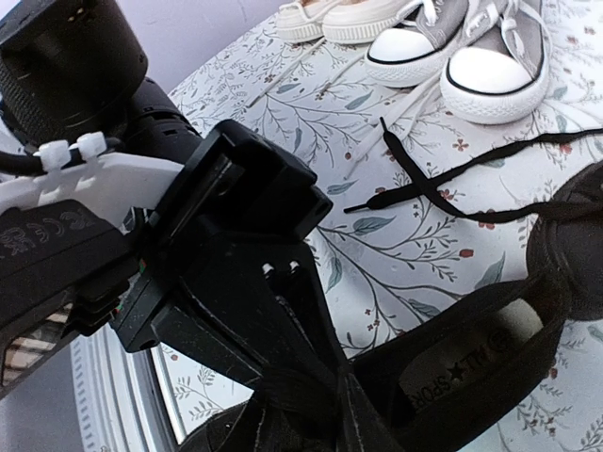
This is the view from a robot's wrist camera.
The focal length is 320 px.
### If I pad the canvas so the flowered table cover at (397, 264) ends up centred, which side needs the extra padding, left or right?
Right

### If the gripper is at the image centre, which way, right or left, must it move in the image to reach the flowered table cover at (397, 264)?
Right

### In top-left-origin pixel coordinates, is the y of the shoe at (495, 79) minus the y of the printed insole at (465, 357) positive or negative?
Negative

### Splitting the photo into two halves along a vertical line through the gripper, is the printed insole found in the right or left part?
Right

